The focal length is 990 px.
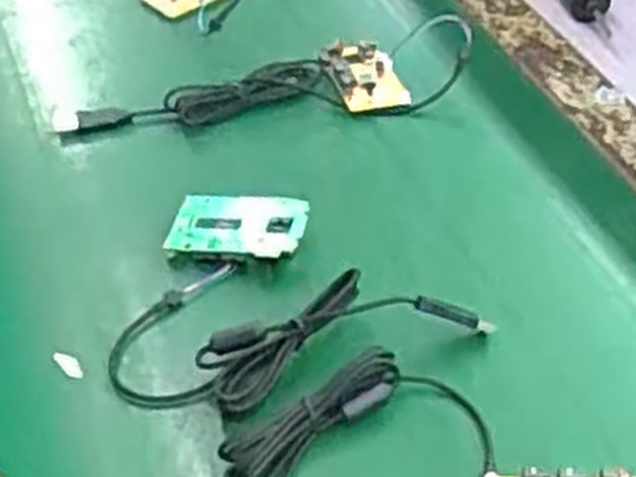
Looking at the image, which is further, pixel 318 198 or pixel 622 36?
pixel 622 36

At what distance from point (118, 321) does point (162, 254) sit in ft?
0.18

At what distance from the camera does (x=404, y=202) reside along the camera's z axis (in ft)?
2.09

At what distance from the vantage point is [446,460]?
1.574ft

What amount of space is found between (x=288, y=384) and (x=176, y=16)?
40.9cm

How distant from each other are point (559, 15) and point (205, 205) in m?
0.36

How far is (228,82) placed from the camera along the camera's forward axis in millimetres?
713

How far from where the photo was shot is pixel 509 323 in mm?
557

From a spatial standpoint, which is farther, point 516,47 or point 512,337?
point 516,47

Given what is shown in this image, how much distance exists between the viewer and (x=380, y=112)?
27.55 inches

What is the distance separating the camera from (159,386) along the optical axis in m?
0.53

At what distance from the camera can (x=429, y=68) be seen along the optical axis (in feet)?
2.34

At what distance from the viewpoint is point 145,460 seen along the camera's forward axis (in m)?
0.50

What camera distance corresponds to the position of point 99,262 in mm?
605

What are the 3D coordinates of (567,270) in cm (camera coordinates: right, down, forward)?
(14.8, 1.9, 57.6)

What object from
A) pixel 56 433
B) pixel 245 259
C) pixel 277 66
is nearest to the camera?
pixel 56 433

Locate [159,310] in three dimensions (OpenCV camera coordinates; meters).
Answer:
(-0.085, 0.039, 0.570)

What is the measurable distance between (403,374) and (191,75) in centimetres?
30.6

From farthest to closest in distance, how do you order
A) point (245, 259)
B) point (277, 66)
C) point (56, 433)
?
point (277, 66) → point (245, 259) → point (56, 433)

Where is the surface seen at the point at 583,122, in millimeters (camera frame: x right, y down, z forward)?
(187, -82, 682)

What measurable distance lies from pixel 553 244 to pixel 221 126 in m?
0.24

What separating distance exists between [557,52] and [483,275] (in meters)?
0.25
